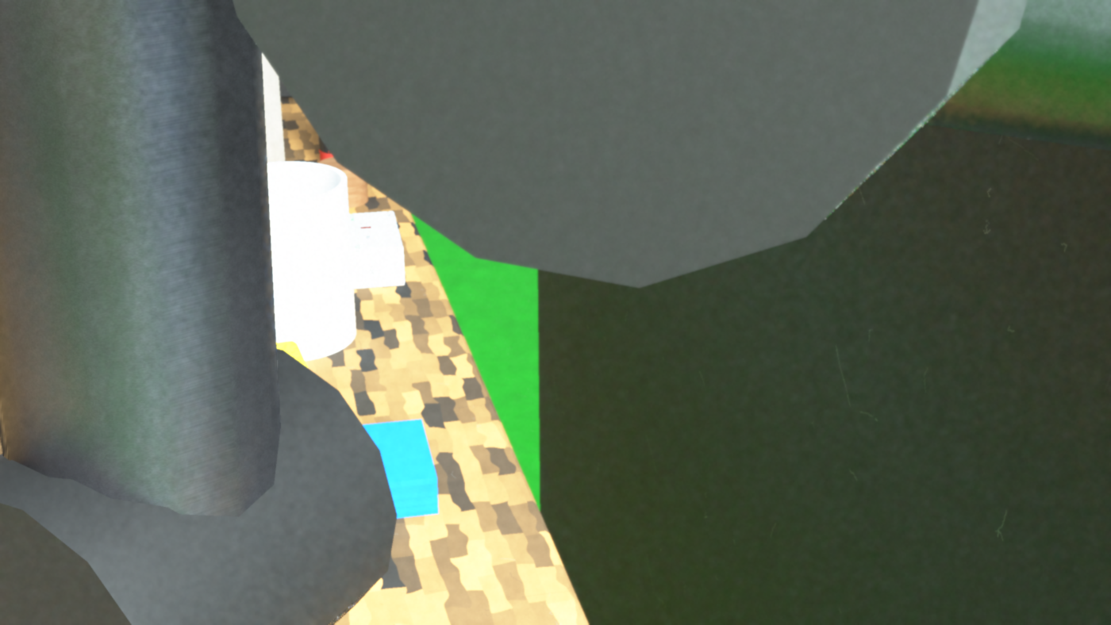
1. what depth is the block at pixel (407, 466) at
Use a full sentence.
The block at pixel (407, 466) has a depth from the camera of 763 mm.
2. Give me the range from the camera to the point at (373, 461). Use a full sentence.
Seen from the camera, the point at (373, 461) lies at a depth of 505 mm.
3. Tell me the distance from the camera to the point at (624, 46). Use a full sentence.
The point at (624, 46) sits 183 mm from the camera.
